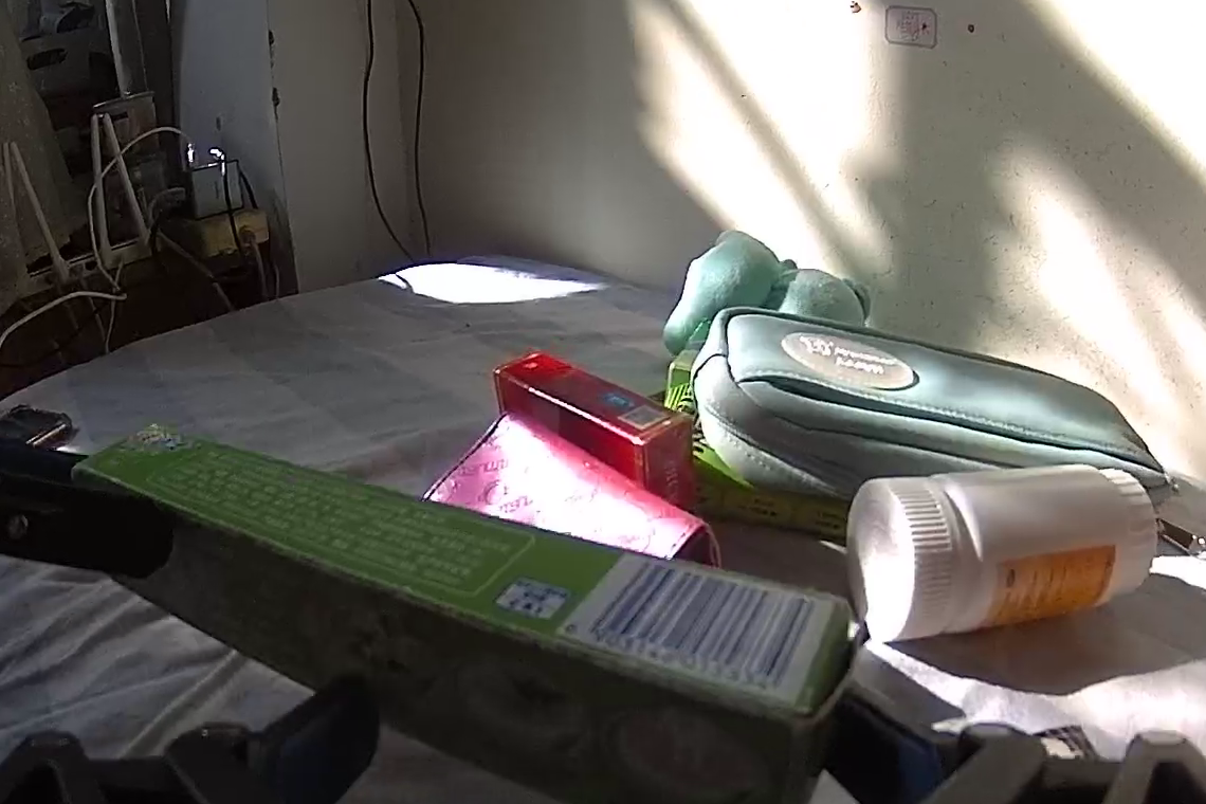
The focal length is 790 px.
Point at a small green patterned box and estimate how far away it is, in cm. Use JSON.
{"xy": [669, 697], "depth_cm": 10.4}
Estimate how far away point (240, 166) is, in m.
0.775
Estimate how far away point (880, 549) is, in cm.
23.1
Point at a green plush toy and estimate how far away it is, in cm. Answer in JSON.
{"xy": [739, 272], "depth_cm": 42.7}
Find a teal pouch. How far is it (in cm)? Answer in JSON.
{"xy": [798, 406], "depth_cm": 26.7}
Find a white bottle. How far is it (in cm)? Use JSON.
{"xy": [974, 549], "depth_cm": 21.3}
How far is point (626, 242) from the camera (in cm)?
62.3
